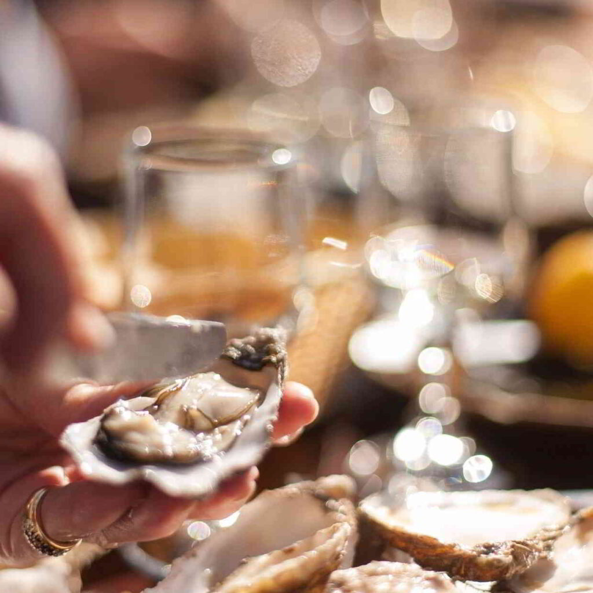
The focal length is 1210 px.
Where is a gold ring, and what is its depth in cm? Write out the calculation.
Position in the image: (38, 528)
Opposite edges: (27, 500), (56, 556)
Span in pixels = √((56 − 27)² + (556 − 500)²) = 63 px
True span ≈ 1.9 cm
Distance = focal length × true span ÷ span in pixels = 1210 × 1.9 ÷ 63 = 36.5 cm
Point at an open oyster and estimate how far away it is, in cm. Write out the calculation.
Position in the image: (190, 423)
Opposite edges: (84, 473), (282, 379)
Span in pixels = √((282 − 84)² + (473 − 379)²) = 219 px
True span ≈ 6.4 cm
Distance = focal length × true span ÷ span in pixels = 1210 × 6.4 ÷ 219 = 35.4 cm
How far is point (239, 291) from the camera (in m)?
0.505
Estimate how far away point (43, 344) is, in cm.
42.4
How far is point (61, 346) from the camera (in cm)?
42.2
